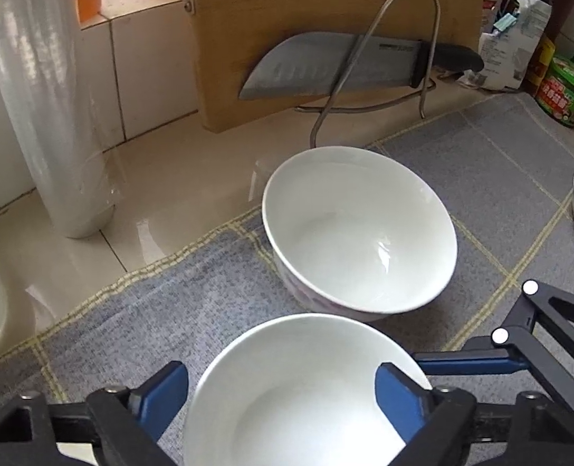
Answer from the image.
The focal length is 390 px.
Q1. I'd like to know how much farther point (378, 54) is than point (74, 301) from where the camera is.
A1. 0.065 m

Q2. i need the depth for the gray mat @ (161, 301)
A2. 0.212 m

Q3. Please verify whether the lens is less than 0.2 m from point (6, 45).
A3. yes

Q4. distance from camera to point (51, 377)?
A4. 0.176 m

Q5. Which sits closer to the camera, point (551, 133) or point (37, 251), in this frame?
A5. point (37, 251)

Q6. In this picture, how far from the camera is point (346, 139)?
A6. 0.328 m

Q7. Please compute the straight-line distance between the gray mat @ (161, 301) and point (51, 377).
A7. 0.078 m

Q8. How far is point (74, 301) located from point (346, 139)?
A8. 0.246 m

